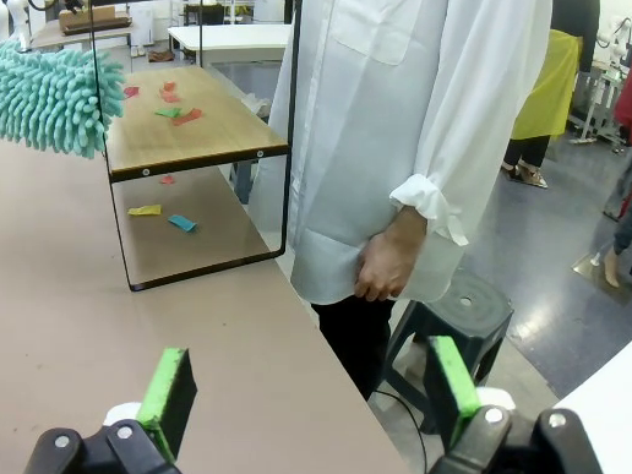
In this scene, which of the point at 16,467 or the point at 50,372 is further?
the point at 50,372

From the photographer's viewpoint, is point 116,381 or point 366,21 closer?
point 116,381

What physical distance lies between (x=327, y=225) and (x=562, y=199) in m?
2.56

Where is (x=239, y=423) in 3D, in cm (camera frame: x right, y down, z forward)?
(-6.9, 17.2, 37.8)

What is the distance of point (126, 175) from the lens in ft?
1.39

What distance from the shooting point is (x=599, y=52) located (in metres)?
3.47

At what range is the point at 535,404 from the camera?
4.444 feet

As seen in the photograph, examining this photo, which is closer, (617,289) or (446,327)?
(446,327)

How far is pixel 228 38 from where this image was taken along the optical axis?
188.7 cm

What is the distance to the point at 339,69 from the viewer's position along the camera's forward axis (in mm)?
582

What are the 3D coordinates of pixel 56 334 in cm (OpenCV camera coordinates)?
(-28.9, 11.2, 42.8)

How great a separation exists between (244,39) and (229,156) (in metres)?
1.64

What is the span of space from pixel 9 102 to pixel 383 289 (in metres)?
0.55

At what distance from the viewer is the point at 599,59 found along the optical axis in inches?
136.69

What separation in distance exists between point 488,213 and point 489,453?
2499 mm

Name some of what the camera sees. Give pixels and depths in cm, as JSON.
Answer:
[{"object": "yellow scrap", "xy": [143, 211], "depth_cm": 64.7}, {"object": "blue scrap", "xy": [183, 222], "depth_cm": 62.9}, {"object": "white coat", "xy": [413, 107], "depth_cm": 56.9}]

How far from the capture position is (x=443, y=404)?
112 mm

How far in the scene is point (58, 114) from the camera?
0.37m
